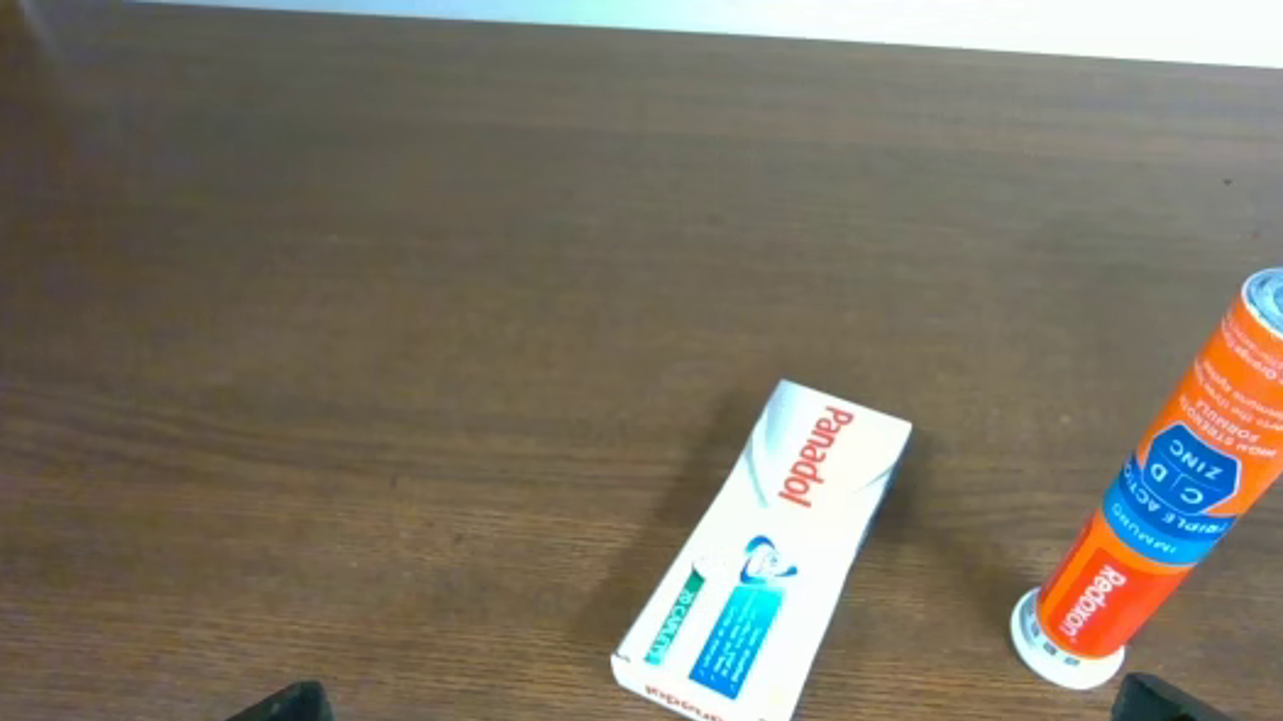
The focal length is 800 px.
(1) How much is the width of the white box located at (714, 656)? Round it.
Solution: That'd be about 0.05 m.
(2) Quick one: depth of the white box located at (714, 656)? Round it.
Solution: Depth: 0.22 m.
